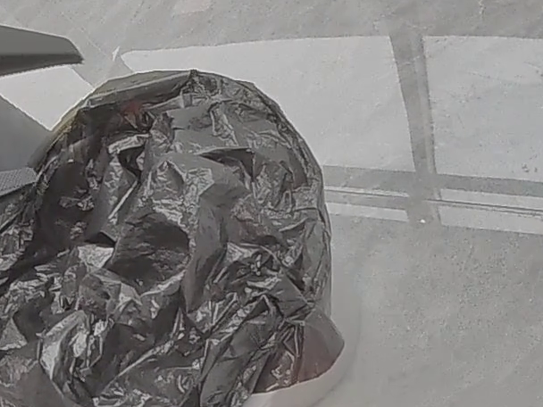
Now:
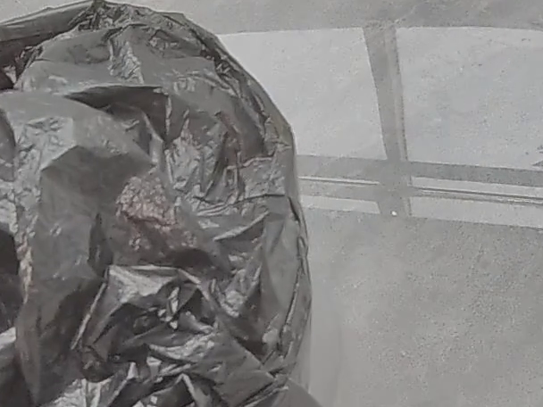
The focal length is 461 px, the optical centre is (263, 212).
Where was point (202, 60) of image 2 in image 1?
[268, 121]
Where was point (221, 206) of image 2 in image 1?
[282, 213]
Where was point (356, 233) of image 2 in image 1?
[374, 234]
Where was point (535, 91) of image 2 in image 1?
[522, 120]
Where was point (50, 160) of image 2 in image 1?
[203, 190]
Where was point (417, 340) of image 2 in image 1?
[419, 318]
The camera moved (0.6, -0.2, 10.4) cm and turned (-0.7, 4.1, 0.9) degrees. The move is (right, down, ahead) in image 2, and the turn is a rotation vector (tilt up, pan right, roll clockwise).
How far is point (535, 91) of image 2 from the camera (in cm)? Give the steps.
Same point in image 1: (522, 120)
Lens distortion: too large to triangulate
Estimated depth ≈ 35.8 cm
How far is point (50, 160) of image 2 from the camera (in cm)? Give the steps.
Same point in image 1: (203, 190)
Lens distortion: too large to triangulate
Estimated depth ≈ 9.1 cm
